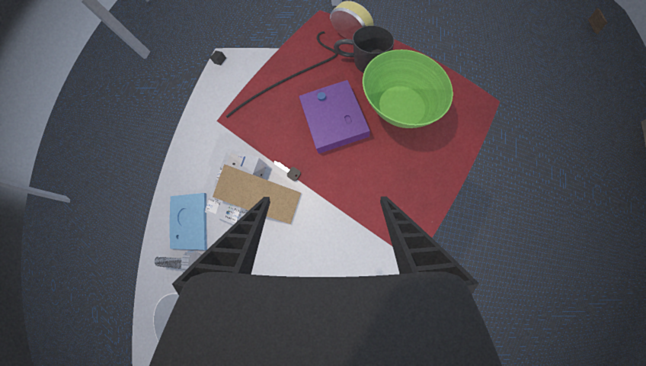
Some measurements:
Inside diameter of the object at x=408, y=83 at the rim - 14 cm
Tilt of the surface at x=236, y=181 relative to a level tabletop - 28°
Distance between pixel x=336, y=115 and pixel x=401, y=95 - 13 cm
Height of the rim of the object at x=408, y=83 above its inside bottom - 7 cm
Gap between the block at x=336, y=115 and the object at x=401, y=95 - 2 cm
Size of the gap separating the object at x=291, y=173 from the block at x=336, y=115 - 4 cm
